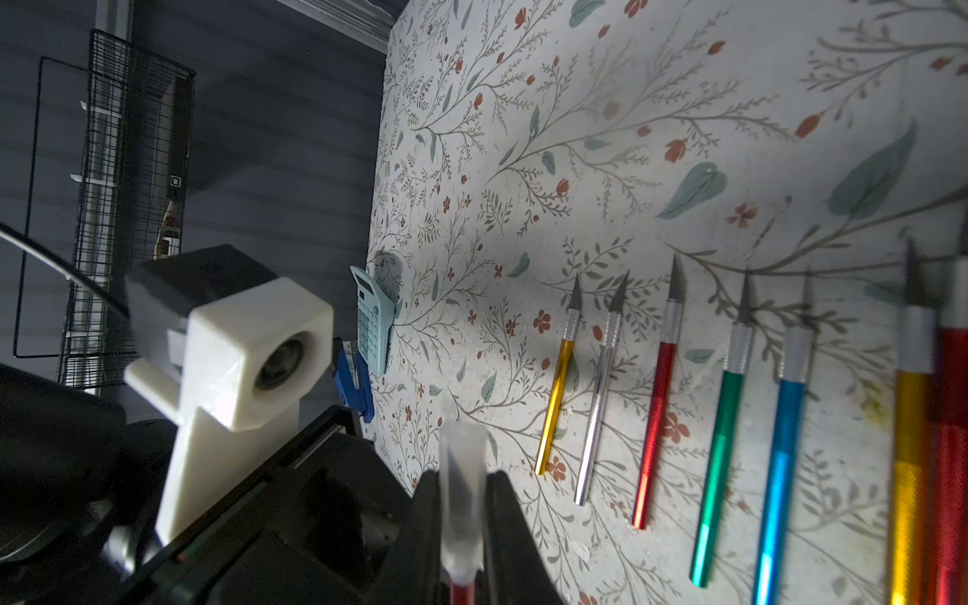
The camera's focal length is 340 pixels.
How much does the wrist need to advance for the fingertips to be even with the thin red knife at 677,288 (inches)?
3.8 inches
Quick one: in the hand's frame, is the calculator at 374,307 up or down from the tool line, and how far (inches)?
down: 5.7 inches
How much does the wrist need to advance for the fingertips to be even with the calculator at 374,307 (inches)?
14.5 inches
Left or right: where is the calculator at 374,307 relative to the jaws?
left
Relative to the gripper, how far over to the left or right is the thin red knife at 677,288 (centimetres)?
right: 10.7 centimetres
